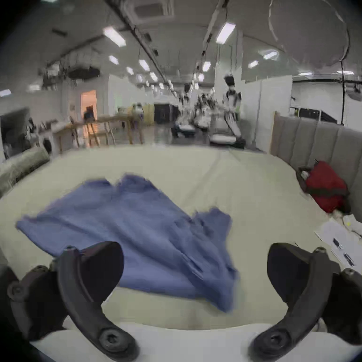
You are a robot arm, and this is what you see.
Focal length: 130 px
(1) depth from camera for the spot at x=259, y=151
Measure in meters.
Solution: The spot at x=259, y=151 sits about 2.845 meters away.
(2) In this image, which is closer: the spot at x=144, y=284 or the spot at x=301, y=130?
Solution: The spot at x=144, y=284 is nearer the lens.
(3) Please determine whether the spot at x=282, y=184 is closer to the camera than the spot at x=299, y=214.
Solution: No.
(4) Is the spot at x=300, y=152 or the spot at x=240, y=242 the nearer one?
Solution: The nearer one is the spot at x=240, y=242.
